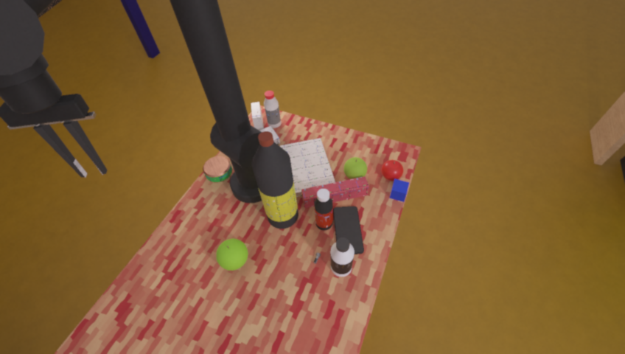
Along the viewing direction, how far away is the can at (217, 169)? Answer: 964 millimetres
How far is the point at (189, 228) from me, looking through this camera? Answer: 880 millimetres
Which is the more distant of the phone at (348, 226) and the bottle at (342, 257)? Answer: the phone
